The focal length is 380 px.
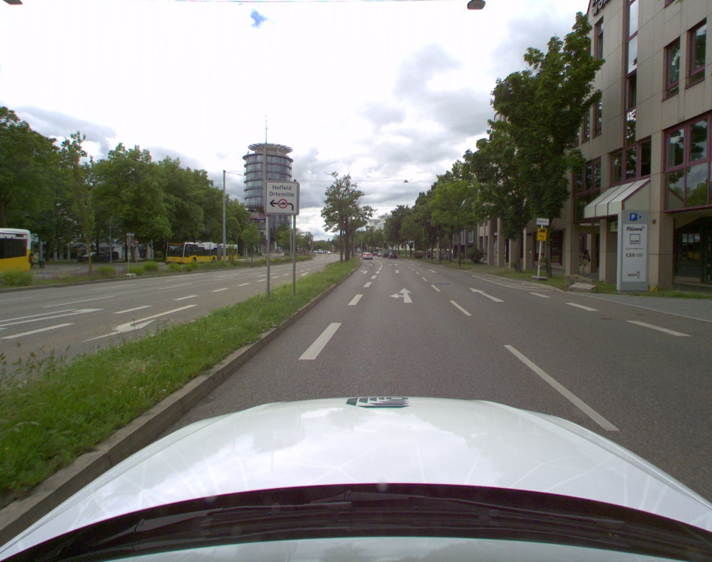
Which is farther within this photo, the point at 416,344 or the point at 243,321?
the point at 243,321

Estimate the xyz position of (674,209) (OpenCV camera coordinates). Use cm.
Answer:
(1245, -276, 1409)

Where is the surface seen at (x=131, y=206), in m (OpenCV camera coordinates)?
(-28.27, -9.36, 48.57)

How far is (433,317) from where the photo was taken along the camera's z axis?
9.06 meters

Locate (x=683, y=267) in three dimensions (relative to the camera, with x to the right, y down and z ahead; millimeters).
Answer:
(16144, -680, 17956)

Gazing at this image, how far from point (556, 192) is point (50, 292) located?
24.5 m

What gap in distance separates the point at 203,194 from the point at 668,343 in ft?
214

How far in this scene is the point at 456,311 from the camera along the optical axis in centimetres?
987

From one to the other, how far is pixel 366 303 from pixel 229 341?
20.7 feet

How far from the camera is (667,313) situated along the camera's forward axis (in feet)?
29.7

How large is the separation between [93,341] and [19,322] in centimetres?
389

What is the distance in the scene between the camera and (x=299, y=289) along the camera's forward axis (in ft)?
42.5

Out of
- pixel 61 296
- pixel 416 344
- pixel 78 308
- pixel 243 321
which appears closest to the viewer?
pixel 416 344

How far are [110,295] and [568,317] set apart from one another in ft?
54.3

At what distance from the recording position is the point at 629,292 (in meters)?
13.2

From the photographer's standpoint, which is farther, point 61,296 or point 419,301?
point 61,296

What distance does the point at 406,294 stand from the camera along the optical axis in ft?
46.4

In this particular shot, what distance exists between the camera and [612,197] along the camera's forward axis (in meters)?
16.5

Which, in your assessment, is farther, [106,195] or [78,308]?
[106,195]

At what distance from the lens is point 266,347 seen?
6544 millimetres

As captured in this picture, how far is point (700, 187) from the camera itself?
12.8m

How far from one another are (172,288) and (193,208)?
42.7 metres

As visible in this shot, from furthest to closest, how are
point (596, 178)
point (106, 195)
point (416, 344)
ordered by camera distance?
point (106, 195) > point (596, 178) > point (416, 344)
